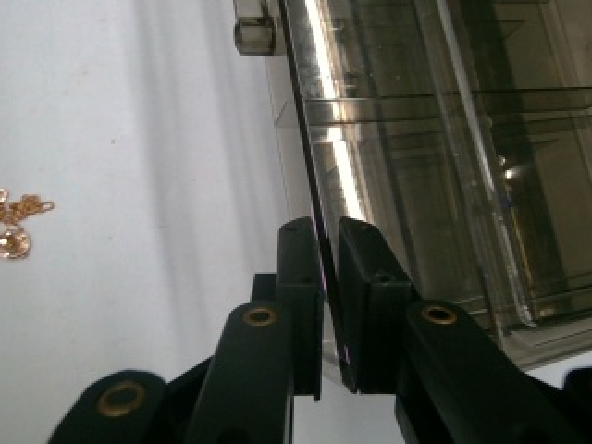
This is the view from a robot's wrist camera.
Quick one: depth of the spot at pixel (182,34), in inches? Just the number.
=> 8.2
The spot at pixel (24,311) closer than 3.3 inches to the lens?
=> No.
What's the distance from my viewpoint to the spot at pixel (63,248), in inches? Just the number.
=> 7.0
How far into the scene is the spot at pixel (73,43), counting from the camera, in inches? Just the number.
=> 7.6
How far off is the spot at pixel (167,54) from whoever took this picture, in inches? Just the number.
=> 8.0
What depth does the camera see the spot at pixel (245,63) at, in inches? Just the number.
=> 8.4
